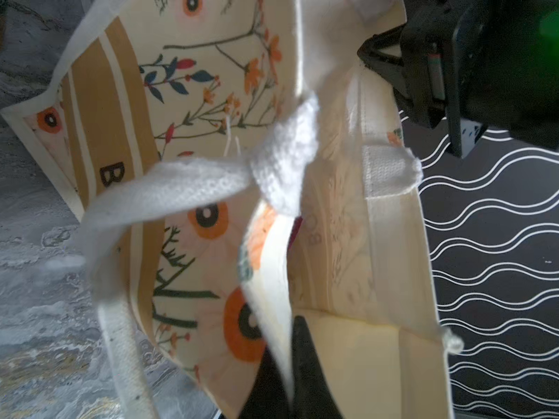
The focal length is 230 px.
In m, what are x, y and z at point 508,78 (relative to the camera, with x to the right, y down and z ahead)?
(0.107, -0.057, 0.100)

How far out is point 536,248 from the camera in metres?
0.248

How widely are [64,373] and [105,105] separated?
8.95 inches

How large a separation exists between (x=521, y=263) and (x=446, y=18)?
0.990ft

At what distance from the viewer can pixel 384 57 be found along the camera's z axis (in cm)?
16.0

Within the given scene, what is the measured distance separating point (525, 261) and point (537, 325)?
94mm

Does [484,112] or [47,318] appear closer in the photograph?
[484,112]

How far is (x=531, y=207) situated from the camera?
0.767 feet

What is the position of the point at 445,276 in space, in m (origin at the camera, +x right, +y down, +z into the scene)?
(0.230, 0.085, 0.315)

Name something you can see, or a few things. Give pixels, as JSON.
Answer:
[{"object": "knot", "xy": [286, 162]}]

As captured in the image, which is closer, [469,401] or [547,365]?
[547,365]

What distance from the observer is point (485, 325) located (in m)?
0.320

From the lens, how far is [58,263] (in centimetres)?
24.4

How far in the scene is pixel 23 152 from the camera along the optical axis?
0.242 meters

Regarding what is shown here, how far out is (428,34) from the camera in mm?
101

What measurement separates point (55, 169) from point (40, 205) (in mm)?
36

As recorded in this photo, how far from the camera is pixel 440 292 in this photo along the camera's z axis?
33.0cm
